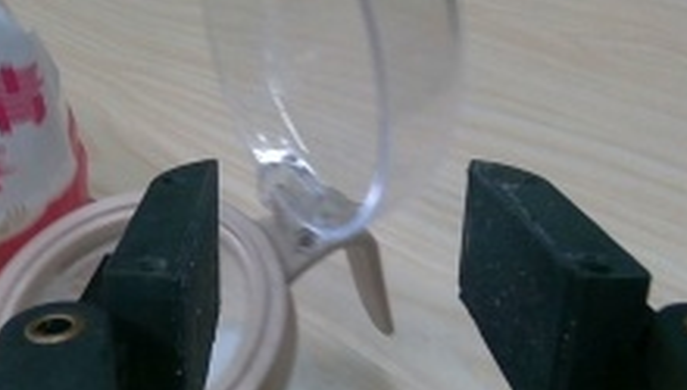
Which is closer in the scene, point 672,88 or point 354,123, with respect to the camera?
point 354,123

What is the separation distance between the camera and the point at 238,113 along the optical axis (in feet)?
0.562

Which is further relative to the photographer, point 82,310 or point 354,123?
point 354,123

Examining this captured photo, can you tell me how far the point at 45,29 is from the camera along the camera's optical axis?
41.1 centimetres

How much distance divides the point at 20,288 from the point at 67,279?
0.045 feet

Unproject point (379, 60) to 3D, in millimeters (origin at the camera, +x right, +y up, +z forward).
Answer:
(5, 20, 102)

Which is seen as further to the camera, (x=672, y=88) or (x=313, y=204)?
(x=672, y=88)

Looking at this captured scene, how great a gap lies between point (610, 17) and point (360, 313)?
0.218m

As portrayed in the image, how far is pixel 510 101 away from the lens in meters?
0.331

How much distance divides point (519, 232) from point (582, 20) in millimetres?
312

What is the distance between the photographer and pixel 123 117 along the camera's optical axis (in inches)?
13.73

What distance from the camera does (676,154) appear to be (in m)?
0.300

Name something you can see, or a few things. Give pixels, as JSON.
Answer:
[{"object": "clear lid", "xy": [323, 63]}]

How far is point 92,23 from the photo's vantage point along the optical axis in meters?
0.411

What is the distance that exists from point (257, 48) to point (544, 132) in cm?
18.4

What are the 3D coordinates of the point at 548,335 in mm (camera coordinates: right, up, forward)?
(23, -16, 80)

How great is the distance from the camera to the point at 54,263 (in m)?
0.178

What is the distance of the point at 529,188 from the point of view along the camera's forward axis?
9.5cm
